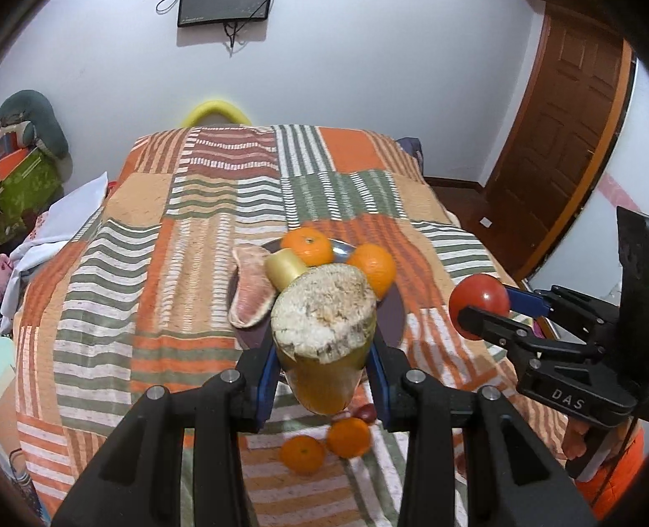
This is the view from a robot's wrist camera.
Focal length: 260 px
Q: Of the striped blanket at (156, 285) and the thick yellow stalk at (323, 327), which lies nearer to the camera?
A: the thick yellow stalk
Q: closer to camera: the tomato at (478, 300) or the pink fruit wedge at (248, 294)?
A: the tomato
Q: Using depth, how far is the striped blanket at (156, 285) from the tomato at (478, 300) in cm?
A: 30.2 cm
Q: Which of the spot at pixel (194, 339) and the plate at (391, 314) is the camera farther from?
A: the plate at (391, 314)
Q: am i right that the spot at pixel (321, 50) is further from camera than the spot at pixel (434, 364)
Yes or no?
A: yes
Q: Distance from the pink fruit wedge at (248, 294) to the spot at pixel (434, 364) in cm?
A: 21.4 cm
